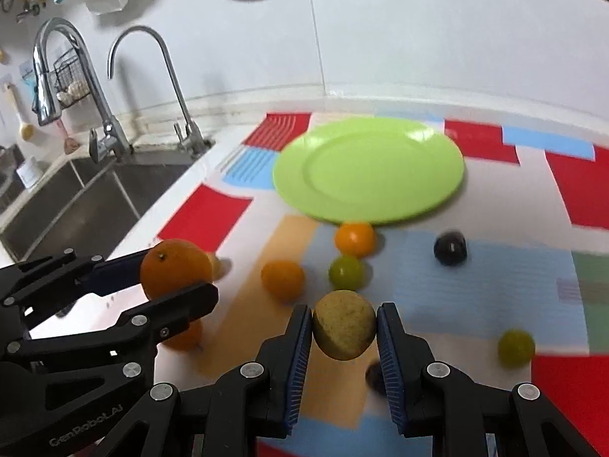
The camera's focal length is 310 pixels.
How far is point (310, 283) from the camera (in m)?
0.25
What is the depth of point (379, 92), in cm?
42.1
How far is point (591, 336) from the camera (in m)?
0.17
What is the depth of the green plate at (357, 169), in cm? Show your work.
Physical size ~ 21.2 cm
Opposite edges: (273, 170), (464, 170)
Size in the image = 464 - 273 = 191 px
Depth = focal length * physical size / size in the image = 310 * 21.2 / 191 = 34.4 cm
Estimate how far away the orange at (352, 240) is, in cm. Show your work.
Physical size ~ 3.4 cm
Opposite edges: (334, 240), (375, 240)
Size in the image = 375 - 334 = 41 px
Depth = focal length * physical size / size in the image = 310 * 3.4 / 41 = 25.7 cm
